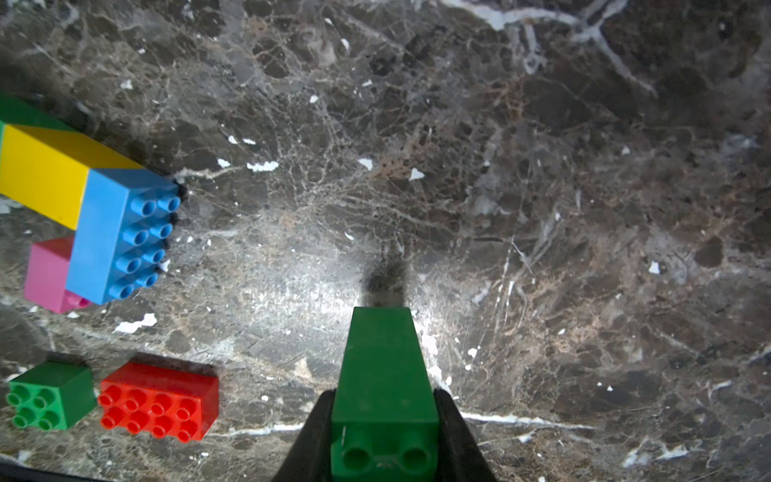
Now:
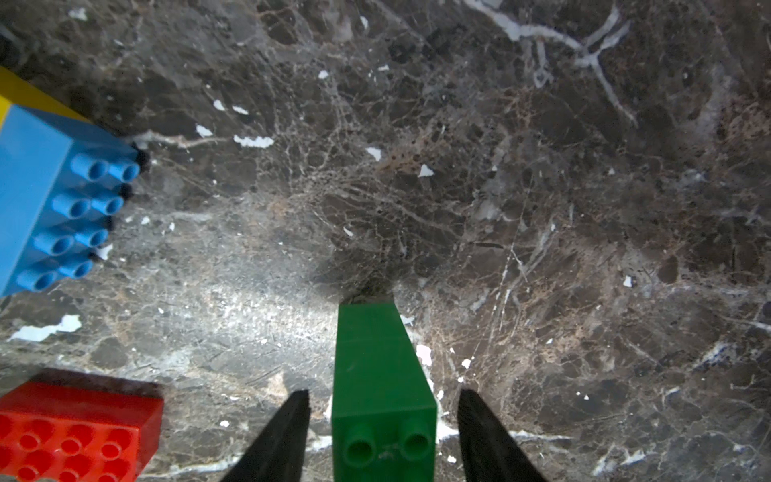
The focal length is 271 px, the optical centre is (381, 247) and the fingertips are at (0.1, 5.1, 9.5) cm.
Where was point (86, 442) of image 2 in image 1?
[167, 407]
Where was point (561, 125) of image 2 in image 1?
[559, 109]
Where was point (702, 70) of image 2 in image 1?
[746, 16]
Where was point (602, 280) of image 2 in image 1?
[621, 268]
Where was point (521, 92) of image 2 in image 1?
[510, 82]
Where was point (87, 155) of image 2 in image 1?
[140, 198]
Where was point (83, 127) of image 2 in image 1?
[138, 175]
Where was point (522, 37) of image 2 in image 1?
[507, 24]
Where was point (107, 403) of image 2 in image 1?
[179, 379]
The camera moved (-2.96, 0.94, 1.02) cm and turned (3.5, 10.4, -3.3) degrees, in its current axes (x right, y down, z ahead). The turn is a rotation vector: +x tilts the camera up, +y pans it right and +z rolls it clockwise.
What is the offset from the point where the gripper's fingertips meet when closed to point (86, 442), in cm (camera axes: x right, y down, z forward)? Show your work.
Match in image 1: (167, 407)
Lens distortion: small
With the camera's turn undone = (167, 407) rotated by (-3.5, -10.4, 3.3) degrees = (47, 448)
Disparity in x = 47 - 86 = -39 px
Pixels from centre = 47 - 381 = -334 px
Depth = (focal length × move right - pixels from centre × move ahead) / disparity = (271 × (-2.96) - (-334) × 1.02) / (-39) = (-802.16 - (-340.68)) / (-39) = -461.48 / (-39) = 11.8 cm
Right of the camera ≈ -12.9 cm
Down from the camera ≈ 7.9 cm
From the fingertips = (right, down, depth) - fingertips = (-12.9, 7.9, 11.8) - (0.1, 5.1, 9.5) = (-13.0, 2.8, 2.3) cm
Between the fingers? no
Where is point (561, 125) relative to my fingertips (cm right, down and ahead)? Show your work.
Match in image 1: (559, 109)
Lens distortion: small
With the camera's turn undone = (559, 109) rotated by (-3.5, -10.4, 3.3) degrees = (498, 149)
Disparity in x = 498 - 561 = -63 px
Pixels from centre = 498 - 381 = 117 px
Depth = (focal length × move right - pixels from centre × move ahead) / disparity = (271 × (-2.96) - 117 × 1.02) / (-63) = (-802.16 - 119.34) / (-63) = -921.5 / (-63) = 14.6 cm
Right of the camera ≈ 9.7 cm
Down from the camera ≈ -6.1 cm
From the fingertips = (right, down, depth) - fingertips = (9.7, -6.1, 14.6) - (0.1, 5.1, 9.5) = (9.6, -11.2, 5.1) cm
Between the fingers? no
